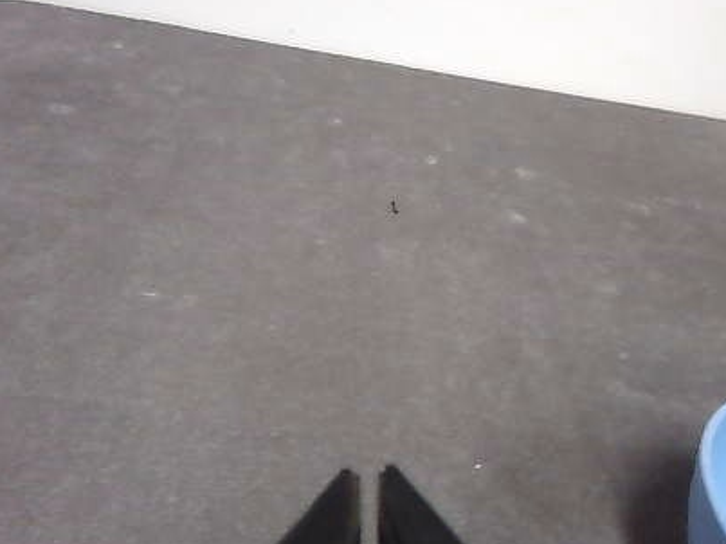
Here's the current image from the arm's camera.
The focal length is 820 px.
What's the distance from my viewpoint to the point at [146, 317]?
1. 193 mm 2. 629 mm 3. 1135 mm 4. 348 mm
4.
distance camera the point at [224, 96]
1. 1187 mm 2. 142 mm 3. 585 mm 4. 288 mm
3.
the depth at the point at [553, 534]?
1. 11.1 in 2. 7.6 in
1.
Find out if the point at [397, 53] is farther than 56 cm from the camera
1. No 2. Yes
2.
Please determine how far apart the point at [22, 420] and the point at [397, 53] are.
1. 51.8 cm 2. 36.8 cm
1.
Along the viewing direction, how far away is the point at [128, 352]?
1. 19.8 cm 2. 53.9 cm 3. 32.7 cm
3.
